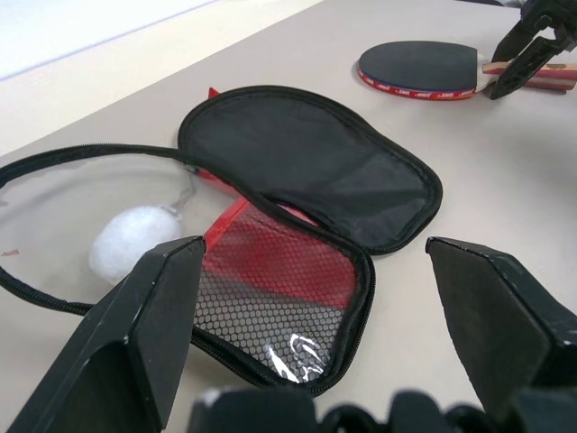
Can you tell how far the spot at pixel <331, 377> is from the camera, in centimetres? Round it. Estimated at 17 centimetres.
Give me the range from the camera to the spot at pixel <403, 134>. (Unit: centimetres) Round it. Maybe 36 centimetres.
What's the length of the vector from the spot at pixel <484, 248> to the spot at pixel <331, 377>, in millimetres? About 117 millimetres.
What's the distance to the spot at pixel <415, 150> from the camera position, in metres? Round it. 0.34 metres or so.
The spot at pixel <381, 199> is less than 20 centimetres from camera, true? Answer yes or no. no
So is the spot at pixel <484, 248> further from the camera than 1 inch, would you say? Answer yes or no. yes
